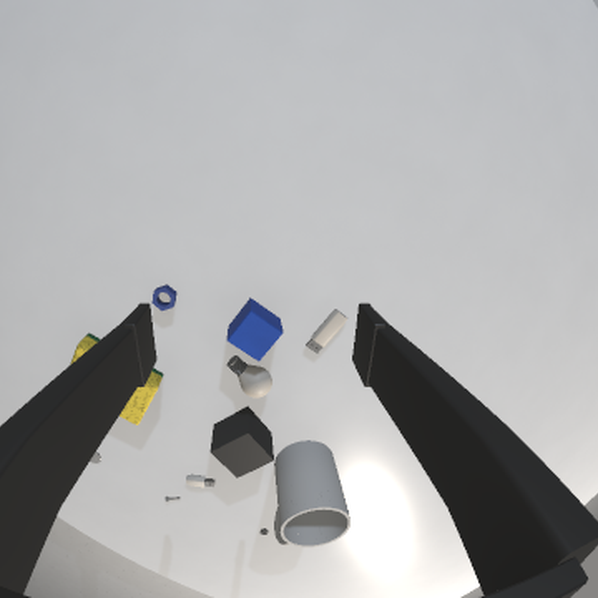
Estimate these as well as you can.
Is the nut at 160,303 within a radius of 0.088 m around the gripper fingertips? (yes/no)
No
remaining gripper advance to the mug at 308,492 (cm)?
About 9.0 cm
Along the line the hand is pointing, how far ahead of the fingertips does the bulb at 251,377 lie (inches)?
About 5.6 in
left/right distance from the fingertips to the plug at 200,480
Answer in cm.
Left 6.1 cm
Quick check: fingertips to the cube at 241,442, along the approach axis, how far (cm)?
About 12.2 cm
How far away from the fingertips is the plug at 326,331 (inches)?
About 7.5 in
